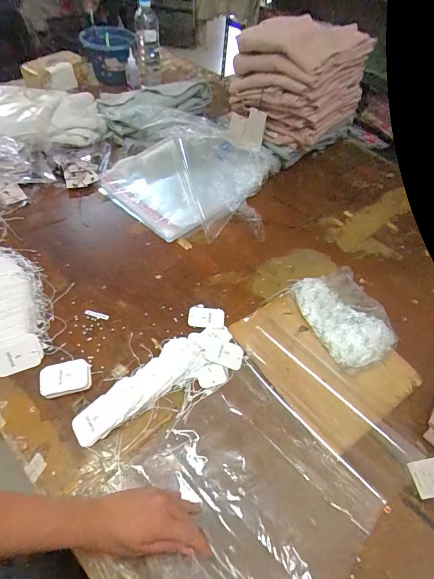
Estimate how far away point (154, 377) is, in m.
0.578
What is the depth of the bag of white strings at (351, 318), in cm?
65.7
